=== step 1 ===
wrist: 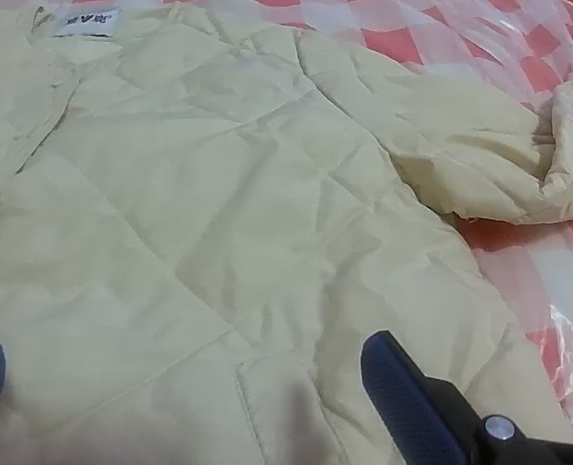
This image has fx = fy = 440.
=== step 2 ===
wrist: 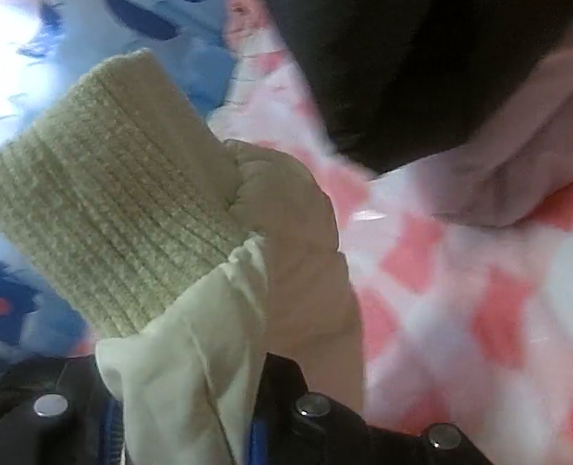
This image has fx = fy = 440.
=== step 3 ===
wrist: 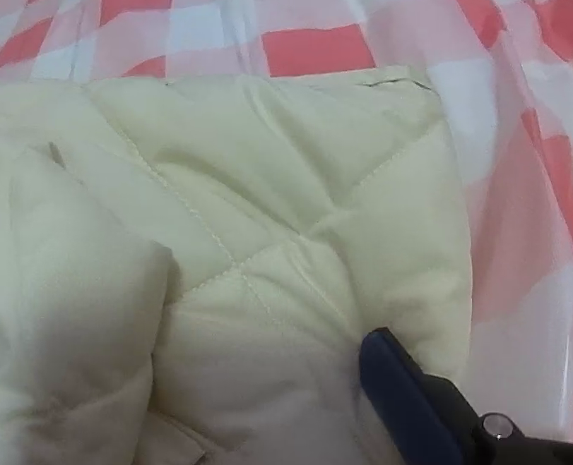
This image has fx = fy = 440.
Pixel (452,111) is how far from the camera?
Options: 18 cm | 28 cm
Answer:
18 cm
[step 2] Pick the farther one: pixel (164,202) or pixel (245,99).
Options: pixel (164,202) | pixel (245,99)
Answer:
pixel (245,99)
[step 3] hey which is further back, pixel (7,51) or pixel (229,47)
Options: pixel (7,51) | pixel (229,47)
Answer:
pixel (7,51)
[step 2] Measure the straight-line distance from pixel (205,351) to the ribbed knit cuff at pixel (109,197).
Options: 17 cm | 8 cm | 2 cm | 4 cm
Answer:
4 cm
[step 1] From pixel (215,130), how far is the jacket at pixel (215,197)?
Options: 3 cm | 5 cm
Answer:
5 cm
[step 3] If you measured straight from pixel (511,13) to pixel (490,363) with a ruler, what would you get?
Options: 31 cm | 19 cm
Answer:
19 cm
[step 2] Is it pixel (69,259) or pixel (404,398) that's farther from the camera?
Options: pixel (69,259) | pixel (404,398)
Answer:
pixel (404,398)
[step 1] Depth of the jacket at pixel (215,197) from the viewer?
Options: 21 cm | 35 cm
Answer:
21 cm
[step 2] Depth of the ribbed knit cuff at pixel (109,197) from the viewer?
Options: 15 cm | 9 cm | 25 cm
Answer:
9 cm
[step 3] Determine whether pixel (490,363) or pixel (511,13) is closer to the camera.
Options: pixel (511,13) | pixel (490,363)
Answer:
pixel (490,363)
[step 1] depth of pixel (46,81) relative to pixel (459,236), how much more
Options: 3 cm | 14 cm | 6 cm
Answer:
6 cm
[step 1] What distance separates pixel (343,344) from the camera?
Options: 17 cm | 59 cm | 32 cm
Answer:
17 cm
